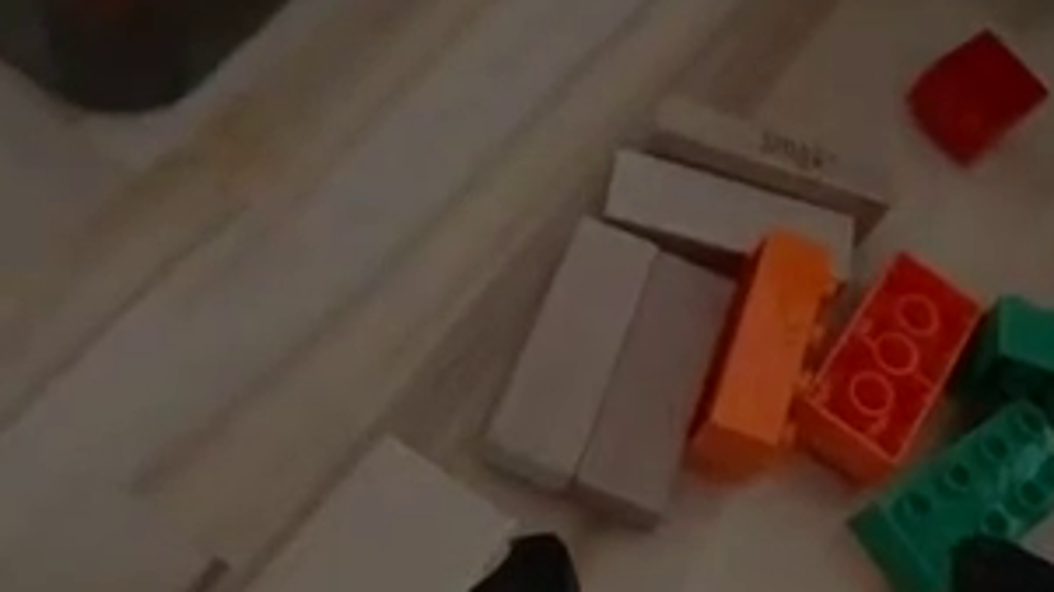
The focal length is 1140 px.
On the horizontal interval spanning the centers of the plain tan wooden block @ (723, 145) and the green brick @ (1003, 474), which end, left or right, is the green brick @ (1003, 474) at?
right
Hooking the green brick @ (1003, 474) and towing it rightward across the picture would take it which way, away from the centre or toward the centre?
away from the centre
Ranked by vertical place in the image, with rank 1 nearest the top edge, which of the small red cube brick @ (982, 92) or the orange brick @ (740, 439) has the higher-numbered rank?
the orange brick
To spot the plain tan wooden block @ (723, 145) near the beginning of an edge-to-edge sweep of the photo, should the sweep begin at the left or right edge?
right
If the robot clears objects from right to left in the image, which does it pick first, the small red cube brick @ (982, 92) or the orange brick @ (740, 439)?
the small red cube brick
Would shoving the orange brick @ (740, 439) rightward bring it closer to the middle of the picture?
no
